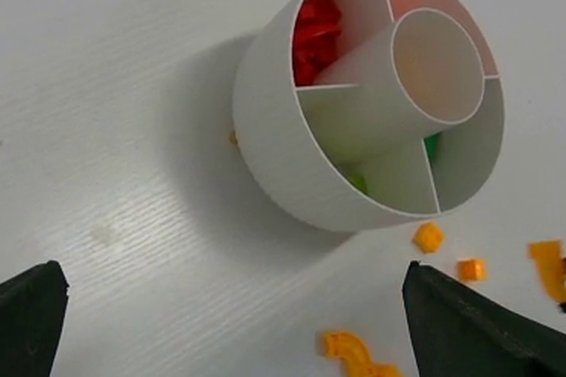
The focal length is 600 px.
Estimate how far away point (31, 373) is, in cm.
12.8
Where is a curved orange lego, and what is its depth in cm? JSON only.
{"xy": [547, 253], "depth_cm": 29.5}
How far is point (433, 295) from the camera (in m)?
0.13
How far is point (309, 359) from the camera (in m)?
0.37
